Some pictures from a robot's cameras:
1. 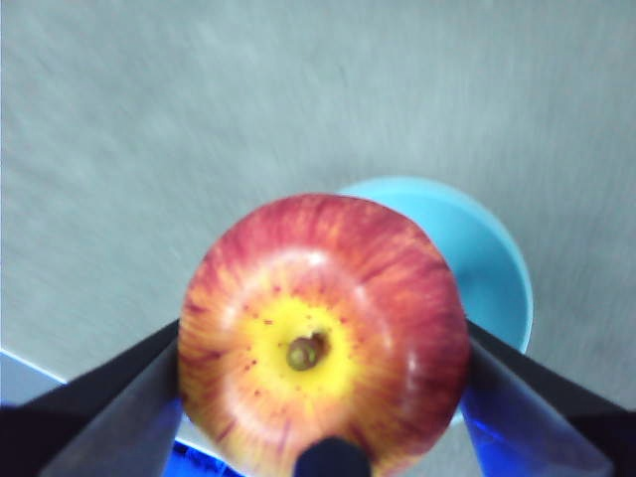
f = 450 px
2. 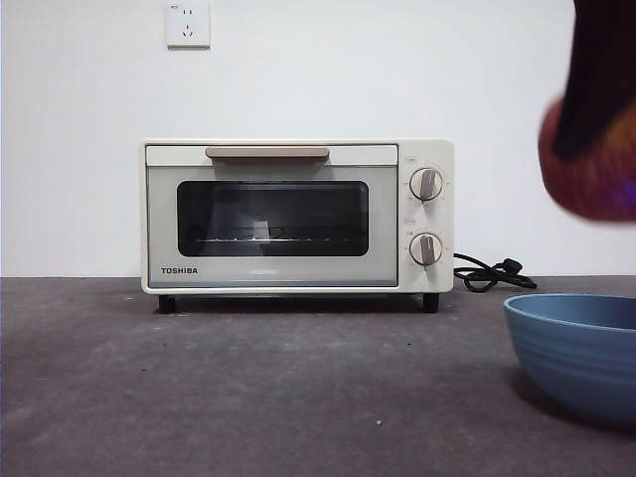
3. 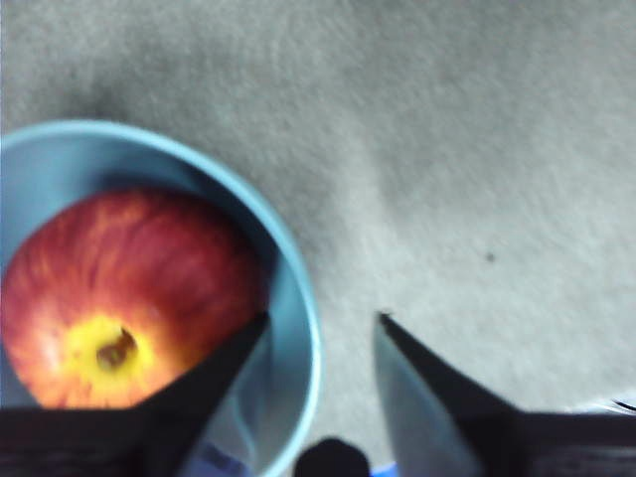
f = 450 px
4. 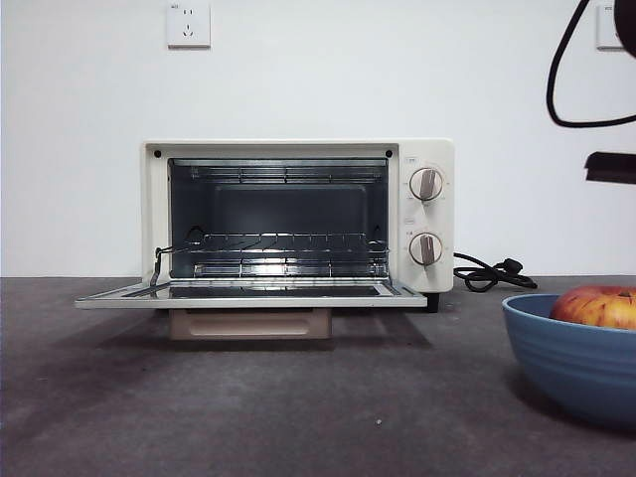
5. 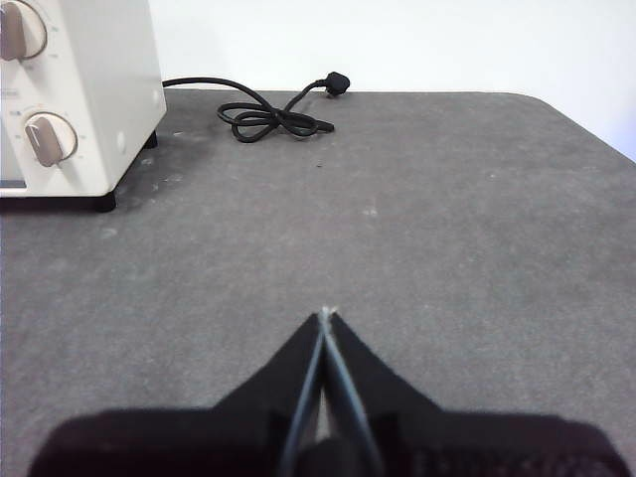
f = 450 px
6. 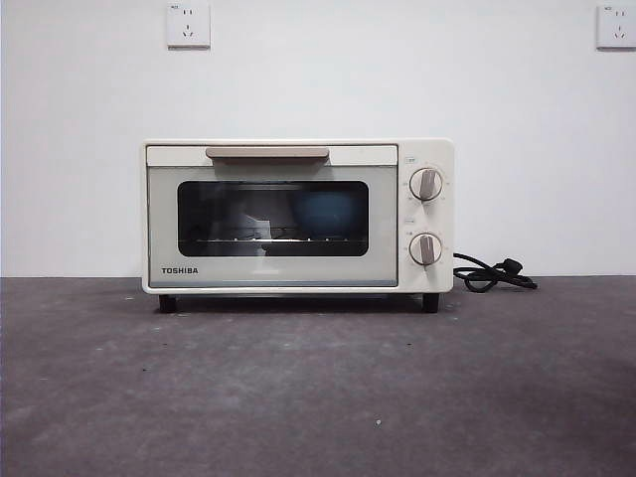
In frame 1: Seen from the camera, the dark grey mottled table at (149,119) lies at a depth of 0.314 meters.
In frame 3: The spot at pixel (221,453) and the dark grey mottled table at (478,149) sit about 0.130 meters from each other.
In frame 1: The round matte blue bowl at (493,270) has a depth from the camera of 0.225 meters.
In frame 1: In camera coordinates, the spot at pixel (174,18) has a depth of 0.341 meters.
